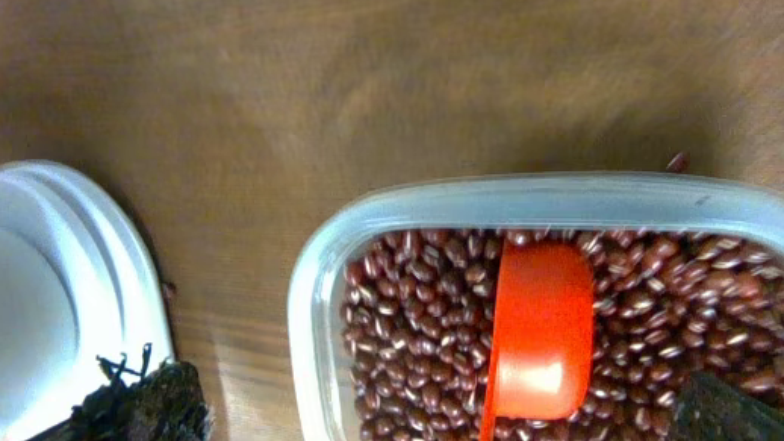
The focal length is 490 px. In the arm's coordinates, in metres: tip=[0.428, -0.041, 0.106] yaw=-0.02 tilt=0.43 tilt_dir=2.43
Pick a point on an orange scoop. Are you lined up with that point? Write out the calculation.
Orange scoop: at (541, 364)
Where the gripper would land: (493, 320)
Error right in the picture ~ 0.013 m
Error up in the picture ~ -0.010 m
Picture right, in the arm's axes = (cos(yaw), sin(yaw)) = (cos(-0.02), sin(-0.02)) = (1.000, -0.020)
Picture up, in the arm's axes = (-sin(yaw), cos(yaw)) = (0.020, 1.000)
Move = error right * picture right + error up * picture up = 0.013 * (1.000, -0.020) + (-0.010) * (0.020, 1.000) = (0.013, -0.010) m
Target = tip + move = (0.428, -0.041) + (0.013, -0.010) = (0.441, -0.051) m
Length of the move = sqrt(0.013**2 + (-0.010)**2) = 0.016 m
Lined up (within 0.02 m)? 0.016 < 0.02, so yes
